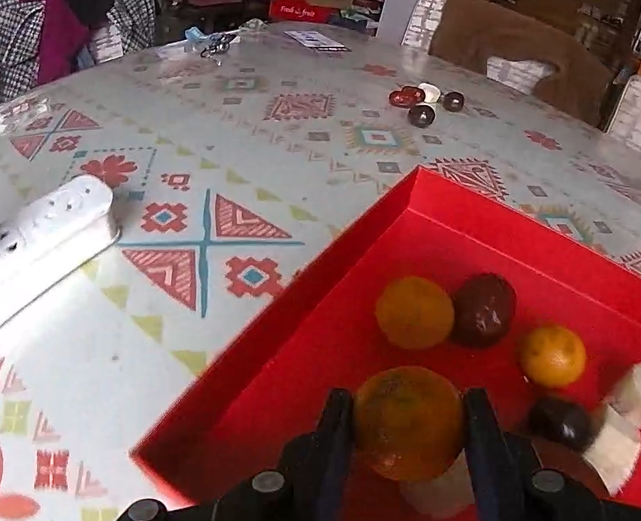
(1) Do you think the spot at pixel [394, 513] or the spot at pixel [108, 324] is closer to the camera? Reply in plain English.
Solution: Pretty sure it's the spot at pixel [394, 513].
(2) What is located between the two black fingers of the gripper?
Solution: A round orange object is between the gripper's fingers.
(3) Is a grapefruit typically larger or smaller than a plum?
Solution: Typically larger.
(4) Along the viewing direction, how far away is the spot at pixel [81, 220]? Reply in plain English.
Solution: Maybe 20.8 cm.
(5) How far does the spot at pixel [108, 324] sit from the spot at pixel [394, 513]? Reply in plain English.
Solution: Estimated: 15.6 cm.
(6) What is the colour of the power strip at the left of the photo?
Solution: It is white.
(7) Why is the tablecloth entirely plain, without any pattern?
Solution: It is not plain; it is patterned.
